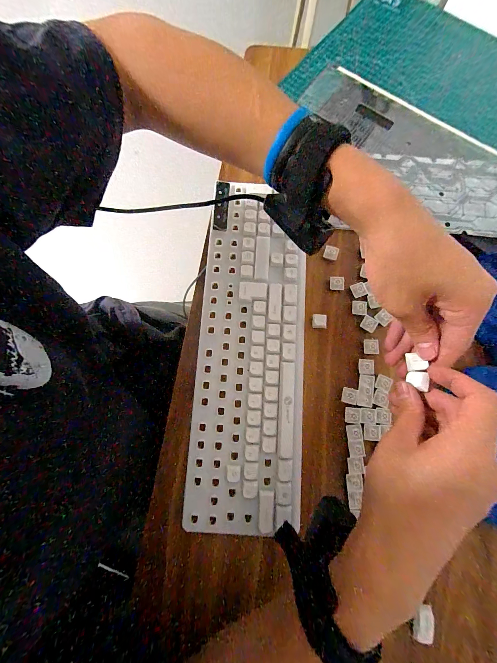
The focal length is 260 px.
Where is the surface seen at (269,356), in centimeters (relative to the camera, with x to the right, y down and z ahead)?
(2.6, 3.0, 31.2)

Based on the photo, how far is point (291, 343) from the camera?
31.5 centimetres

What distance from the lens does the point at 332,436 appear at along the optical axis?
1.022 feet

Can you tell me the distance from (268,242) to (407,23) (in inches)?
17.15

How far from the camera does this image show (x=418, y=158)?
356 mm

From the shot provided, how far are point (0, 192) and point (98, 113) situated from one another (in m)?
0.111

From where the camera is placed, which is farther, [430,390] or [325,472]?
[325,472]

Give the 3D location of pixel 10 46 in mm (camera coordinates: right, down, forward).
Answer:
(-148, -177, 161)

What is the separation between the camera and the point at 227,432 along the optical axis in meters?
0.296

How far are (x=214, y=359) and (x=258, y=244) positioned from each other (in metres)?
0.159

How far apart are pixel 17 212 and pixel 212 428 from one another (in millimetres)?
290

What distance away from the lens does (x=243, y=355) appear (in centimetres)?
31.4

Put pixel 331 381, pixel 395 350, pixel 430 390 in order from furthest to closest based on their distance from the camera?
pixel 331 381 > pixel 395 350 > pixel 430 390

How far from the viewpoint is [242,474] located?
28.7 cm

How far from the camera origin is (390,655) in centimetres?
26.2

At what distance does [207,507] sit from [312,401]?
16.7 centimetres

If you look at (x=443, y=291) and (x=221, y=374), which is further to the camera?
(x=221, y=374)

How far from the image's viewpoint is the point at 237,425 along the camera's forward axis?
0.298m

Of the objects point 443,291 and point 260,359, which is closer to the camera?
point 443,291

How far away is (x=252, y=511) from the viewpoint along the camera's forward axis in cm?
28.0

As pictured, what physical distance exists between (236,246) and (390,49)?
42.1 centimetres

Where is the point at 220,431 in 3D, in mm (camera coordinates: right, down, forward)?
(-32, 114, 297)

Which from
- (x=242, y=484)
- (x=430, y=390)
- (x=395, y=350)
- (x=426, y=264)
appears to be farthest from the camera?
(x=242, y=484)
